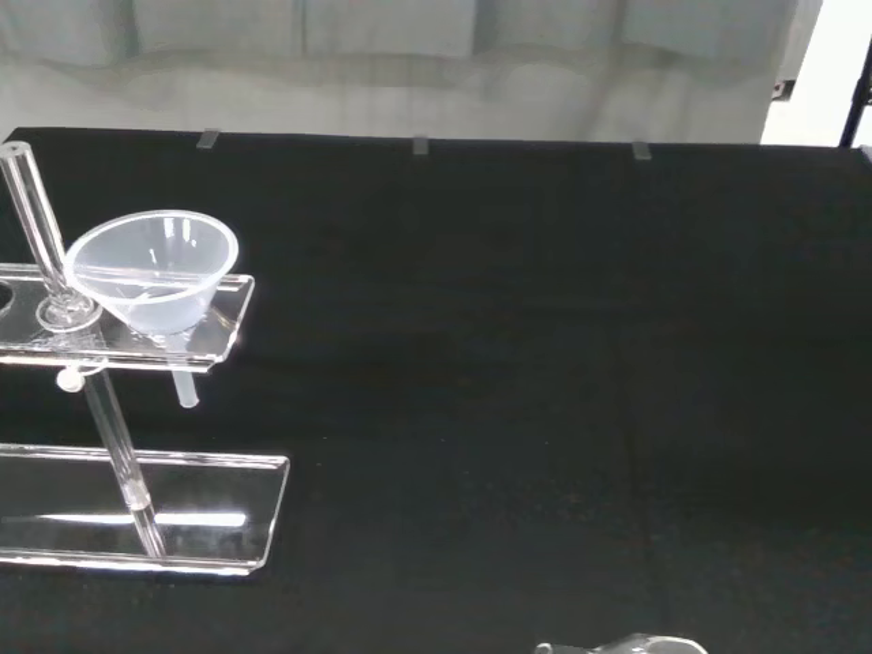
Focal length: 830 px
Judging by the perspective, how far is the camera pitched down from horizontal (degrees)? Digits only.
40
